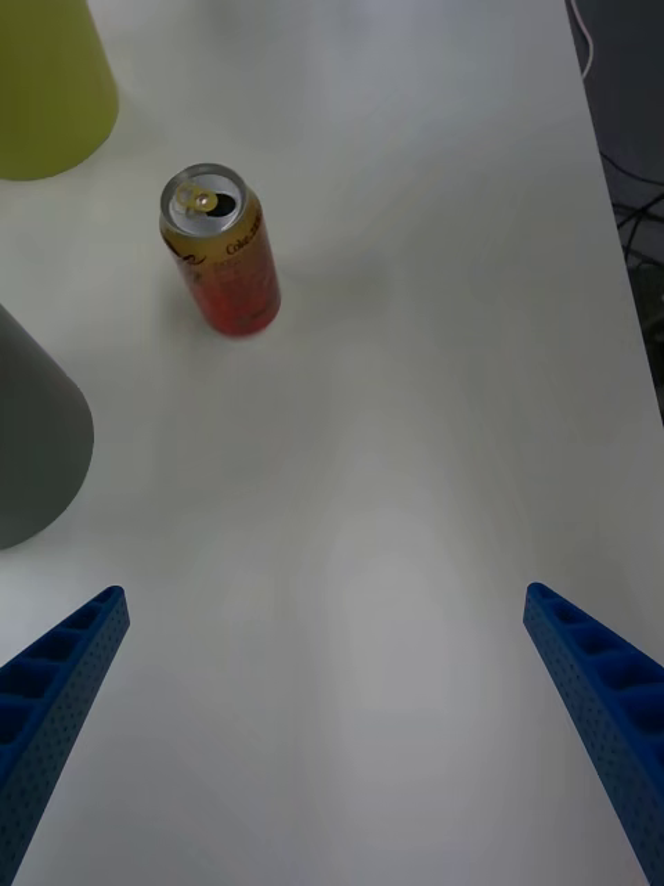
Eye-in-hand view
For a two-finger grasp, how wide is the can in centimeters? Format: JSON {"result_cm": 6.0}
How far apart, point to point, are the gray bin at <35, 445> and the can at <223, 252> in centimeters? Format: JSON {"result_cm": 16.8}
How far off is the green bin at <50, 83> from whoever took this picture in centimeters? Format: JSON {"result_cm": 41.7}
Find the distance between the can and the camera. Give it in centimeters. Format: JSON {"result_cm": 33.0}
